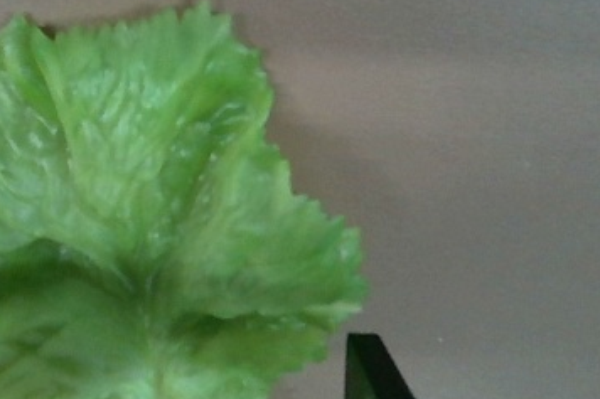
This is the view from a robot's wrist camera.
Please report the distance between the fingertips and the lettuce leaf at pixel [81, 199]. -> 4.4 cm
